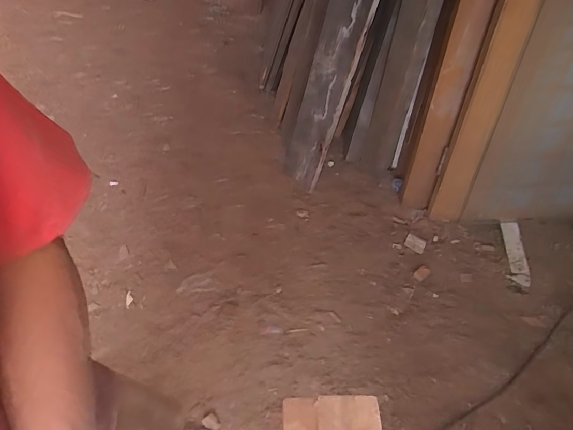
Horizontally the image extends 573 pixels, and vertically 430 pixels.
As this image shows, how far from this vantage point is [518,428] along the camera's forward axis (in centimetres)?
110.0

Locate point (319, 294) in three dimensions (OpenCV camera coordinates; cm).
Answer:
(10.7, 26.1, 132.8)

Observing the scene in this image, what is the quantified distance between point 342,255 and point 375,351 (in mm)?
336

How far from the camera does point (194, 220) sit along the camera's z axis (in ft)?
4.94

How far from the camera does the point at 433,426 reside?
109.5 centimetres

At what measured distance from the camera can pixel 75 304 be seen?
1.123 feet

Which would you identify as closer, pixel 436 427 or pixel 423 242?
pixel 436 427

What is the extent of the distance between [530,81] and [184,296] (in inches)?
52.19

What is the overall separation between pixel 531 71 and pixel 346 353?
1.06 meters

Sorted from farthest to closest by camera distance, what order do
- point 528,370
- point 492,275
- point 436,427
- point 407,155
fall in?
point 407,155
point 492,275
point 528,370
point 436,427

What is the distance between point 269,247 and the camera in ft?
4.71

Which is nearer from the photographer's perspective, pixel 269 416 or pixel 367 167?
pixel 269 416

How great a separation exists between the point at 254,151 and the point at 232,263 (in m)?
0.53

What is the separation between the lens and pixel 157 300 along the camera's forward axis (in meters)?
1.33

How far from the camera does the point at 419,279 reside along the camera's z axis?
1.36 metres

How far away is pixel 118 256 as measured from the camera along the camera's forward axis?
1.41 meters

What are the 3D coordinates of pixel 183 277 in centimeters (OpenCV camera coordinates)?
(-34.8, 21.2, 138.0)

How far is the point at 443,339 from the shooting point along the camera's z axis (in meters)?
1.24

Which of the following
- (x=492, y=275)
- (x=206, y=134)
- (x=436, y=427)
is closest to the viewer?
(x=436, y=427)

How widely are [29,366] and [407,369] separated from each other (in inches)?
43.04

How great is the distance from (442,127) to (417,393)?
0.88m

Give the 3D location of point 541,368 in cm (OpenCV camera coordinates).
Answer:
(76.0, 45.7, 121.1)

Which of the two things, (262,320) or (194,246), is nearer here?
(262,320)
